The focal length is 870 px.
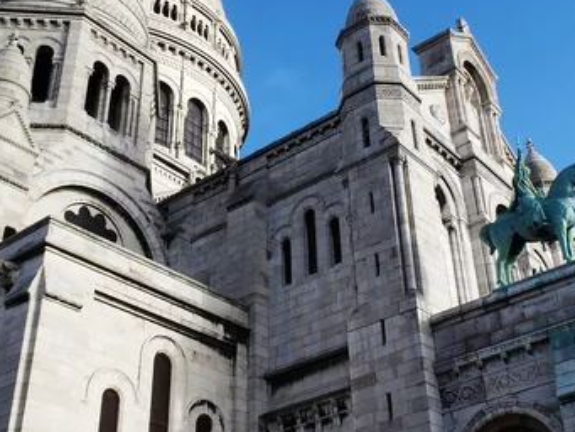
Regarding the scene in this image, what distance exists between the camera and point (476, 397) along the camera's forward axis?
21.2 meters

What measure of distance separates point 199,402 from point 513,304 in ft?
29.7

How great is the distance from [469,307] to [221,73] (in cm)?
2903

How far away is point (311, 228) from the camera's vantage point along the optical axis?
1088 inches

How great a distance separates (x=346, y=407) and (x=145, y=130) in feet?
47.8

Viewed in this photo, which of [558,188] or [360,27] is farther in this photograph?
[360,27]

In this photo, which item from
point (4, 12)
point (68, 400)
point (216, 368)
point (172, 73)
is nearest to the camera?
point (68, 400)

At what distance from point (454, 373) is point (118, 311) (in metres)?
8.84

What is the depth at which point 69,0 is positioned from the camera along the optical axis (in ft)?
109

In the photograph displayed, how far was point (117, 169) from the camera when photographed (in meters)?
30.9

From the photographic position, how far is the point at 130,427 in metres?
22.2

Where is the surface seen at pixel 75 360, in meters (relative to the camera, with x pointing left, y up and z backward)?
(4.98, -3.38, -21.13)

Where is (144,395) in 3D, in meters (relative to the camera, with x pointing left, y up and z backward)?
(3.66, -4.60, -22.94)

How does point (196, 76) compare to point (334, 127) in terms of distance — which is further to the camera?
point (196, 76)

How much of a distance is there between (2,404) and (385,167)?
12031 mm

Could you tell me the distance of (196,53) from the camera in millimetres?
46514

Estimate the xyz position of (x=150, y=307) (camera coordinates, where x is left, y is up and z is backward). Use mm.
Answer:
(3651, -2461, -23885)

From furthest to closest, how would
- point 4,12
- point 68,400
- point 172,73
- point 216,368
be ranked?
point 172,73 > point 4,12 > point 216,368 > point 68,400

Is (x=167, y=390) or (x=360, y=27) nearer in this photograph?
(x=167, y=390)

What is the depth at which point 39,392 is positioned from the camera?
65.6ft

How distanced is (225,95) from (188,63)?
10.0 ft

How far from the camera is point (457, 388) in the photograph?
21.7 m

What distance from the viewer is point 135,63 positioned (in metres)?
34.1
